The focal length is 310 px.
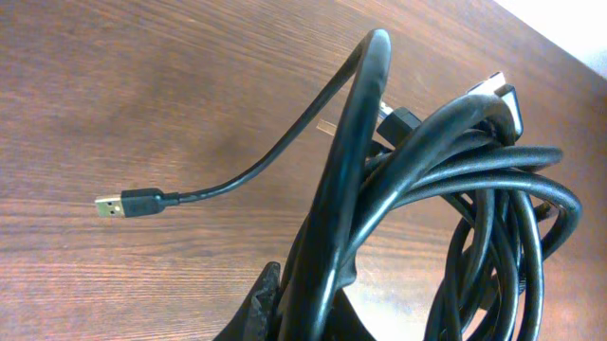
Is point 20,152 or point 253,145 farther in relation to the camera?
point 253,145

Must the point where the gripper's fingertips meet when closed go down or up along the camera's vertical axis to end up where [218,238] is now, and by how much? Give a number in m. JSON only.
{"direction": "down", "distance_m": 0.020}

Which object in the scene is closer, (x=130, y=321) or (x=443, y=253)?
(x=130, y=321)

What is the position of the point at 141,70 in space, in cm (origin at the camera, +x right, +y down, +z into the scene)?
(-12.4, -7.7, 23.4)

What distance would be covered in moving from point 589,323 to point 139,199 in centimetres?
75.3

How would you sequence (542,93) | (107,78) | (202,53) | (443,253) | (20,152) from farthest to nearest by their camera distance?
1. (542,93)
2. (443,253)
3. (202,53)
4. (107,78)
5. (20,152)

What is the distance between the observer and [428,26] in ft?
1.36

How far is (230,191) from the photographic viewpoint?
0.842ft

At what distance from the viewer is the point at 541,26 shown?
0.57 m

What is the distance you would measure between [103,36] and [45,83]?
5.2 centimetres

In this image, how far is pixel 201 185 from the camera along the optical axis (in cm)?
24.6

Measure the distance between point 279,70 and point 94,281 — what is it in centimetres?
22.5

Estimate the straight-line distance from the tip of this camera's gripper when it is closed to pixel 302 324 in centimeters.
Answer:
4.0

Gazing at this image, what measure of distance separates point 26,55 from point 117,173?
94 mm

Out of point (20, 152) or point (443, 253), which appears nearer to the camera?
point (20, 152)

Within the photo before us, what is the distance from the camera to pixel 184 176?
0.787 feet

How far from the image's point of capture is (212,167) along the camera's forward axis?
25.1 centimetres

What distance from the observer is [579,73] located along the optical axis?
0.65 meters

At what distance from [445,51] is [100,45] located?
408 millimetres

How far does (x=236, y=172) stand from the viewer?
0.856ft

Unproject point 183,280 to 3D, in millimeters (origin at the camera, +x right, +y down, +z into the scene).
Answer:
(-91, 83, 231)

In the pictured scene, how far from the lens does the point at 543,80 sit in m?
0.57

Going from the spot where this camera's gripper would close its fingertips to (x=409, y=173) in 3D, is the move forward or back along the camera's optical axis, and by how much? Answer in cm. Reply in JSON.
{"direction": "back", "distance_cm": 2.6}

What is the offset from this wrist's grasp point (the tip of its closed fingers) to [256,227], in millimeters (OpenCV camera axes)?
(-40, 15, 169)

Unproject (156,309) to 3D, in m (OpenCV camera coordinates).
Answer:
(-0.107, 0.100, 0.220)

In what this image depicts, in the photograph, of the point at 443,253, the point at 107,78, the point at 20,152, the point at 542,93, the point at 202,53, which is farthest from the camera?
the point at 542,93

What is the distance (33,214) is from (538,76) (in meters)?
0.73
